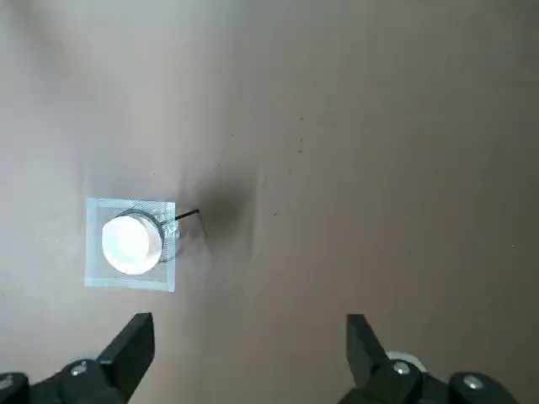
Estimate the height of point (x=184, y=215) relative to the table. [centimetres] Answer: 2.2
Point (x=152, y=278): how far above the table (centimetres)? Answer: 12.7
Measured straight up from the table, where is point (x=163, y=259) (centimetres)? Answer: 12.7
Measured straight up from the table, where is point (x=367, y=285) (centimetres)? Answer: 0.0
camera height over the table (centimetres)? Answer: 57.5
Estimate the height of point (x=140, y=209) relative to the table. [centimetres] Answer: 12.4
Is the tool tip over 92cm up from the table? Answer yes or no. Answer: no
